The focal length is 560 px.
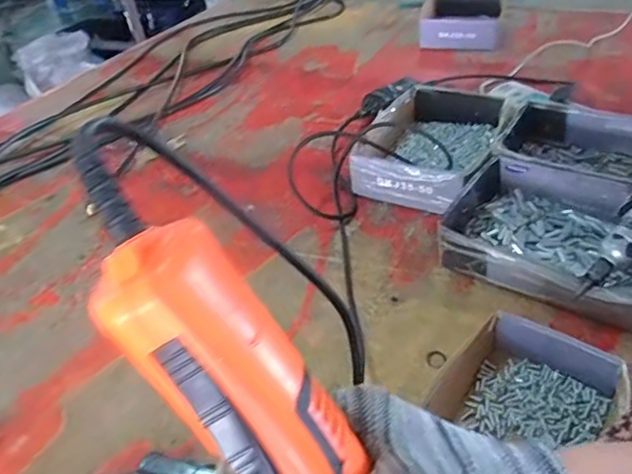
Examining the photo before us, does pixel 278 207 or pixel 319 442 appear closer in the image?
pixel 319 442

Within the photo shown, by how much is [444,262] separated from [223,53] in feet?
3.007

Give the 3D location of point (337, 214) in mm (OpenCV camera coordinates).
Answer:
(32, -33, 773)

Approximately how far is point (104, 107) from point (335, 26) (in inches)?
25.35

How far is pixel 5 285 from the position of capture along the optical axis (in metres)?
0.762

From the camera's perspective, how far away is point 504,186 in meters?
0.737

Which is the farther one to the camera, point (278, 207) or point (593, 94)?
point (593, 94)

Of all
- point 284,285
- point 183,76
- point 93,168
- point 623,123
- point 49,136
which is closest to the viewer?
point 93,168

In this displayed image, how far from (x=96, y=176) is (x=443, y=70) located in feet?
3.475

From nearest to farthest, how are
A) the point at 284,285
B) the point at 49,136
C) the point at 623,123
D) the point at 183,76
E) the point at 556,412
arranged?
the point at 556,412 < the point at 284,285 < the point at 623,123 < the point at 49,136 < the point at 183,76

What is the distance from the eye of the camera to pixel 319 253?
0.718 m

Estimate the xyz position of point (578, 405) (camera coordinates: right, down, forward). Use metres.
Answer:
(0.231, 0.149, 0.481)

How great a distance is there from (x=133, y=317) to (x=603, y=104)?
1031mm

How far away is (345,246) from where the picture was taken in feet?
2.352

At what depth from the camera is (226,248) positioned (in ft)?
2.446

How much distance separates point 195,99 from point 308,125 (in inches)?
11.73

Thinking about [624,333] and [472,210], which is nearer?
[624,333]

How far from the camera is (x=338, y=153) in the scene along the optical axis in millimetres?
889

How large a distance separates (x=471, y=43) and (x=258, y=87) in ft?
1.624

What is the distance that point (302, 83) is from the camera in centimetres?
115.8

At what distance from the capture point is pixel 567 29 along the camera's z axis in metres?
1.390

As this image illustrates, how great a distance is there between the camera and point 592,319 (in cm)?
55.6

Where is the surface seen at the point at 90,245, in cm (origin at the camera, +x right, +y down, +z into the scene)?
(-29.6, 0.8, 80.2)
